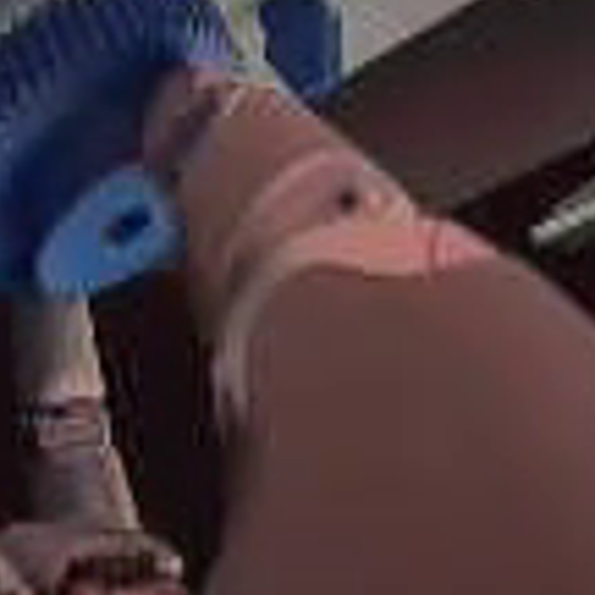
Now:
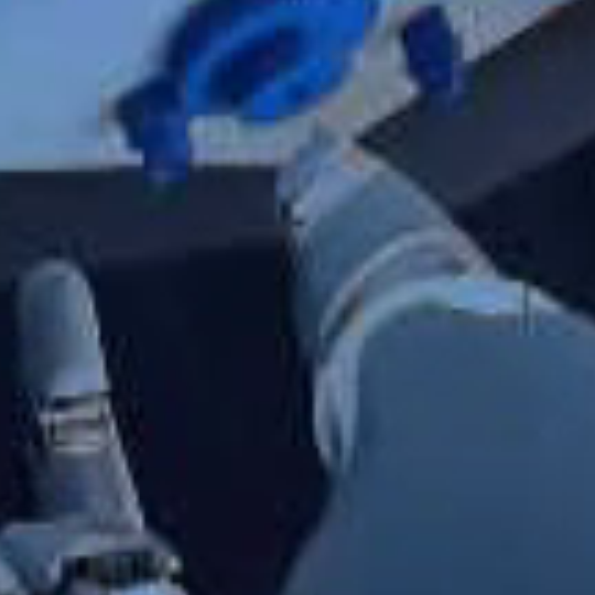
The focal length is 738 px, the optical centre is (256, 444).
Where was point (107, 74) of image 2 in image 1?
out of view
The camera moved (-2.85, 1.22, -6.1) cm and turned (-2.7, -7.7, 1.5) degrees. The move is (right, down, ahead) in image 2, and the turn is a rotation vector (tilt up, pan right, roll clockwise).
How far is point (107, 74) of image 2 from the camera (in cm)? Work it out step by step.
Same point in image 1: out of view, so can't triangulate
Depth by eye: about 18.7 cm
